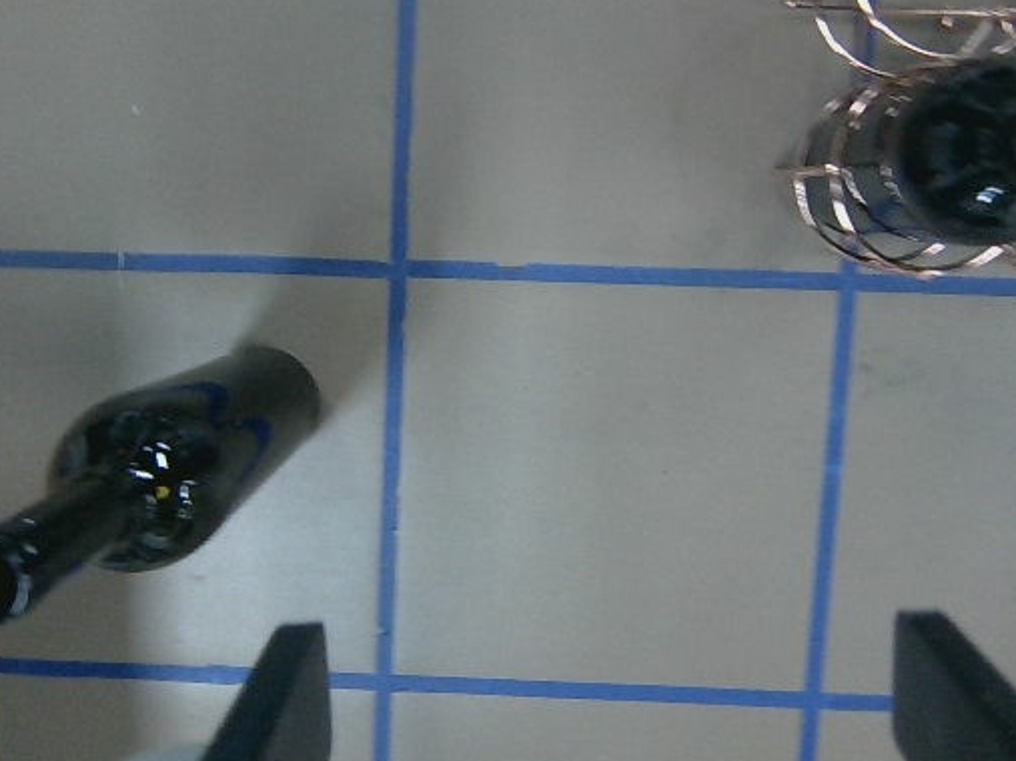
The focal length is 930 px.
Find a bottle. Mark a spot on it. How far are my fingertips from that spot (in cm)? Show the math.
Where the fingertips would meet: pixel (605, 636), depth ≈ 16.0 cm
Bottle: pixel (159, 463), depth ≈ 34.7 cm
Forward = object depth − fingertip depth = 34.7 − 16.0 = 18.7 cm
Right of the fingertips ≈ -15.5 cm
Down from the fingertips ≈ 0.6 cm
Straight-line distance = √(forward² + right² + down²) = √(18.7² + (-15.5)² + 0.6²) = 24.3 cm
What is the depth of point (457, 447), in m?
0.513
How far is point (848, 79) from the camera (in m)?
0.487
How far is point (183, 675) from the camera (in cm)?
53.1
